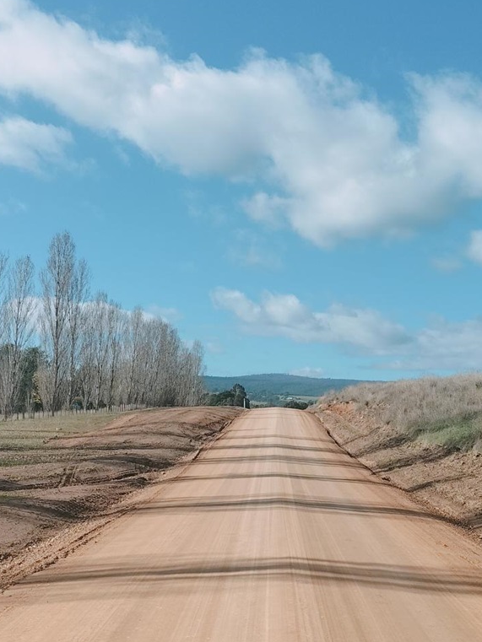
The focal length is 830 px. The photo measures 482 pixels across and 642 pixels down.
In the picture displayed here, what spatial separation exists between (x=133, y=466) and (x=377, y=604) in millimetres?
15482

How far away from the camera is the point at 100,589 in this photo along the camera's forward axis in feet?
25.2

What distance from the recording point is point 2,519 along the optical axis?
12.4 m

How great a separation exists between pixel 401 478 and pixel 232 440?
12.6 meters

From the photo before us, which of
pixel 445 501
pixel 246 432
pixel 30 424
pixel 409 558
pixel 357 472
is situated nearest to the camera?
pixel 409 558

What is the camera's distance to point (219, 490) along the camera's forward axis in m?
15.4

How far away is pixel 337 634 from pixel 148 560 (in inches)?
136

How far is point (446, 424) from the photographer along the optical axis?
24.5 meters

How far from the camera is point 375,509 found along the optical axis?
13334 millimetres

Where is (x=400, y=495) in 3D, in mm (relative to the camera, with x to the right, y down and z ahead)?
(3178, 3501, 16004)

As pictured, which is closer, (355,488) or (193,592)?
(193,592)

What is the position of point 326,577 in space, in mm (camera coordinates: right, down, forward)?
(845, 2559, 7934)

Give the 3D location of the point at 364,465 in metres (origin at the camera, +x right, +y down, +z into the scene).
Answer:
(3.52, 4.16, 23.09)

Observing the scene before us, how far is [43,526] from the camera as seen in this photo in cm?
1230

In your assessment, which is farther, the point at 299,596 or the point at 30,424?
the point at 30,424

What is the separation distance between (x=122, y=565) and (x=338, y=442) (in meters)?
24.9

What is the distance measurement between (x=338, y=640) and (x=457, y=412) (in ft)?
68.8

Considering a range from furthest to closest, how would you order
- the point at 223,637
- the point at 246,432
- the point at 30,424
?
the point at 30,424 > the point at 246,432 > the point at 223,637

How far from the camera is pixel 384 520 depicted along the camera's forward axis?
39.9ft

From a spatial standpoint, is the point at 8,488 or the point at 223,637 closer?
the point at 223,637

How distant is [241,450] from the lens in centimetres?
2611

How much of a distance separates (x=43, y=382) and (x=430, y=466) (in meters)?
45.5

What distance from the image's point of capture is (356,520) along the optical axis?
11.9 m
